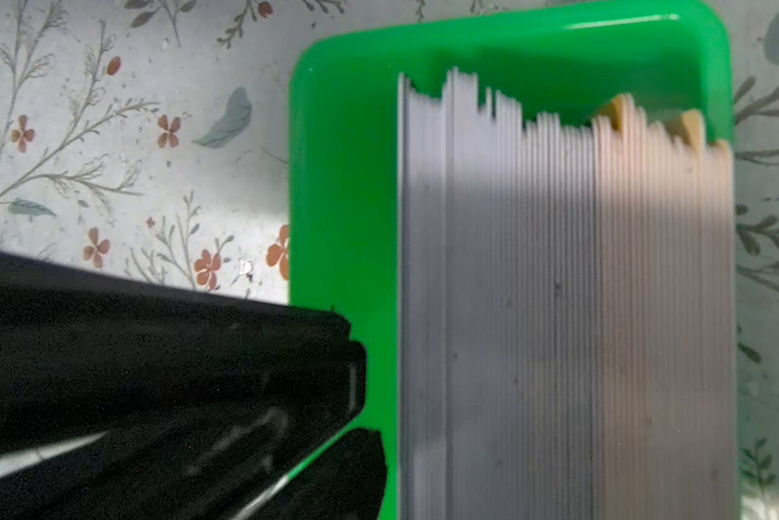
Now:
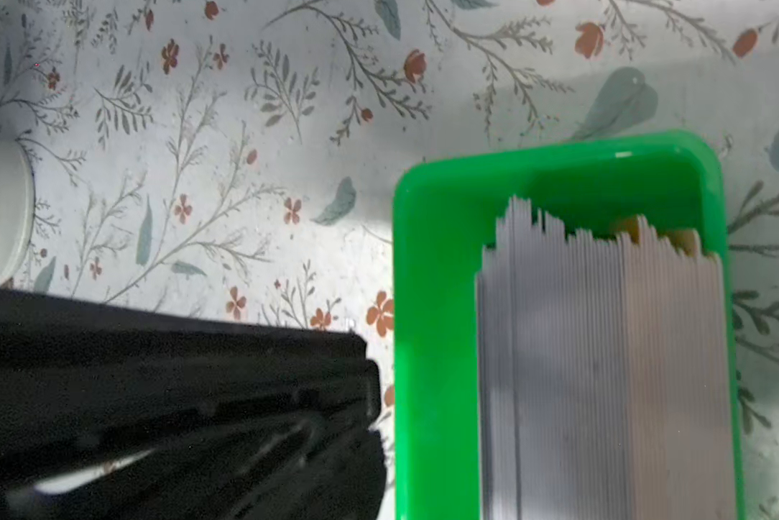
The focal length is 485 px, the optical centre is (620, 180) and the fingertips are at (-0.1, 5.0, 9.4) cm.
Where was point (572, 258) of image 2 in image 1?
[531, 149]
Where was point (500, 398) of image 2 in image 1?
[427, 328]
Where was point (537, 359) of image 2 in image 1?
[479, 279]
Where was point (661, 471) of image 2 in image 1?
[640, 420]
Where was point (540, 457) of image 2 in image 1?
[479, 403]
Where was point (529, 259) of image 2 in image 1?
[473, 150]
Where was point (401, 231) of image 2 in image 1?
[300, 125]
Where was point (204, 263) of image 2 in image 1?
[53, 200]
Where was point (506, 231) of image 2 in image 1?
[443, 115]
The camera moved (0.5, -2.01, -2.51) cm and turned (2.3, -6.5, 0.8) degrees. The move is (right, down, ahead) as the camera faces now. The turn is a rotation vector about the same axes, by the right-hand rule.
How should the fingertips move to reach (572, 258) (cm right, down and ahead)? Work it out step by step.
Match in image 1: (531, 149)
Lens distortion: small
Without the rotation = (531, 149) rotated by (-2.3, 6.5, -0.8) degrees = (587, 170)
Disparity in y = 170 - 258 = -88 px
Pixels from centre = 170 - 180 = -10 px
Depth = (focal length * move down - pixels from centre * move ahead) / disparity = (485 * (-2.01) - (-10) * (-2.51)) / (-88) = (-974.85 - 25.1) / (-88) = -999.95 / (-88) = 11.4 cm
Right of the camera = (x - centre x) * depth / focal length = (572 - 620) * 11.4 / 485 = -1.1 cm
Down from the camera = (y - centre y) * depth / focal length = (258 - 180) * 11.4 / 485 = 1.8 cm
Offset = (right, down, depth) - fingertips = (-1.1, 1.8, 11.4) - (-0.1, 5.0, 9.4) = (-1.0, -3.2, 2.0) cm
Between the fingers? no
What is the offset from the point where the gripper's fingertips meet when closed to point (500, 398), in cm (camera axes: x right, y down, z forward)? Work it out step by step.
Match in image 1: (427, 328)
Lens distortion: small, but non-square pixels can throw off triangulation
Depth: about 11.3 cm
Right of the camera: about -2.8 cm
Down from the camera: about 4.8 cm
Offset = (right, down, depth) - fingertips = (-2.8, 4.8, 11.3) - (-0.1, 5.0, 9.4) = (-2.7, -0.2, 1.9) cm
Between the fingers? no
